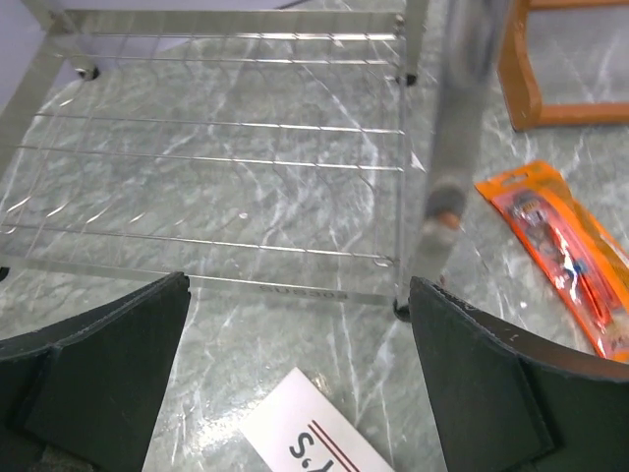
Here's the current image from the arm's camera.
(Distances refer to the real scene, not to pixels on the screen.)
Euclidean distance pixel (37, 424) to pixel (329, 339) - 25.6 cm
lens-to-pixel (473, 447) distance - 8.9 cm
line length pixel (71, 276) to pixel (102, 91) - 23.9 cm
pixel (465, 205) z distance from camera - 18.9 cm
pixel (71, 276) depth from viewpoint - 35.7 cm
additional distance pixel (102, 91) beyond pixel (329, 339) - 14.8 cm
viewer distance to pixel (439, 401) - 11.2 cm
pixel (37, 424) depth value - 6.9 cm
